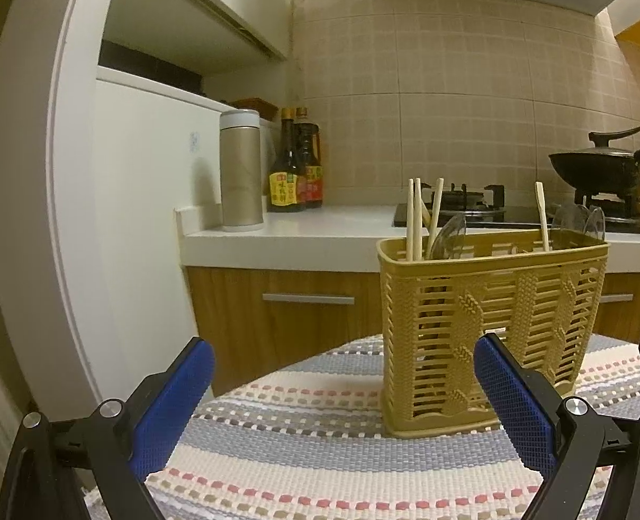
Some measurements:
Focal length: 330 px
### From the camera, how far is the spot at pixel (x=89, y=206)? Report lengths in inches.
12.9 inches

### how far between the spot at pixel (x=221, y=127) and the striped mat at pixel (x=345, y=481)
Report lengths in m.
0.516 meters

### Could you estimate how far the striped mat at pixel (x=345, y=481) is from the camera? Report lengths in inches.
7.5 inches

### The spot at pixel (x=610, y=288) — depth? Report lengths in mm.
365 millimeters

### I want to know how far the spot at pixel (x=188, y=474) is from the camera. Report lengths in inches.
7.7 inches

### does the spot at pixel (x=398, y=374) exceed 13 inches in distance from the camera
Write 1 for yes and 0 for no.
0

